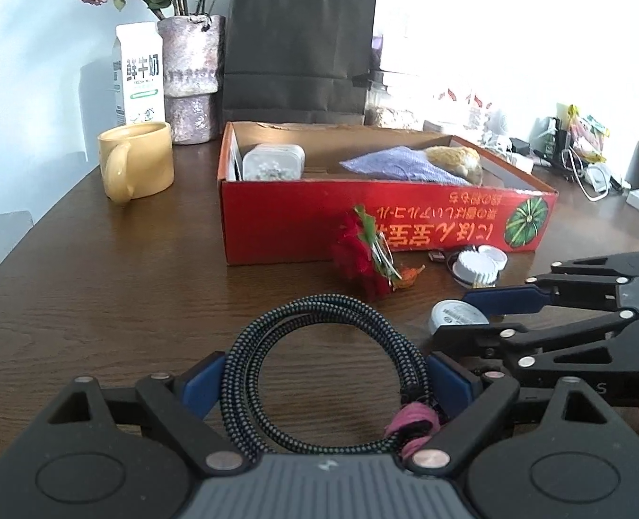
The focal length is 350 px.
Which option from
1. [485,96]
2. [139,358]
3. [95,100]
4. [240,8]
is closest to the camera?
[139,358]

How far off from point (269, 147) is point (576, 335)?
0.360 meters

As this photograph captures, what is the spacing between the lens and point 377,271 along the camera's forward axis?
232 mm

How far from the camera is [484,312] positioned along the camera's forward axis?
216 mm

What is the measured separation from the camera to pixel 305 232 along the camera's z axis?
0.878 ft

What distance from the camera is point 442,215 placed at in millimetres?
285

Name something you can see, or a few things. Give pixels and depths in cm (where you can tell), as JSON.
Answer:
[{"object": "flower vase", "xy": [192, 78], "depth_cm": 51.8}, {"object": "yellow plush", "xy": [457, 158], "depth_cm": 38.8}, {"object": "black paper bag", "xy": [298, 45], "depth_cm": 53.0}, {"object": "white container", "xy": [272, 163], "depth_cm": 37.6}, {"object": "dark wooden table", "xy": [118, 277], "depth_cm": 25.3}, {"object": "purple cloth pouch", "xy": [402, 168]}]

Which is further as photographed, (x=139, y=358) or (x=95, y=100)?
(x=95, y=100)

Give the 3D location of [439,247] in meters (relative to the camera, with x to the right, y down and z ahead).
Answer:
(0.108, -0.011, 0.307)

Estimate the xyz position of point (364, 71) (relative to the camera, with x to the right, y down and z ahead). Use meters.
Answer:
(0.077, -0.333, 0.560)

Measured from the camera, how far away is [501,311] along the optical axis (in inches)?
8.19

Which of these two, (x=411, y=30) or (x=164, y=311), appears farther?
(x=411, y=30)

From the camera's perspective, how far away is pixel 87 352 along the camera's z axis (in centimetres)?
18.6

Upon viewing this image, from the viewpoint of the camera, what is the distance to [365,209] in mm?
256

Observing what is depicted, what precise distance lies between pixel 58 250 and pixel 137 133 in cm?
20.3

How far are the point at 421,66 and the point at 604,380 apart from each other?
605 millimetres

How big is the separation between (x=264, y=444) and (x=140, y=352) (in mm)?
120

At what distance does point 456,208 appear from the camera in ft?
0.932
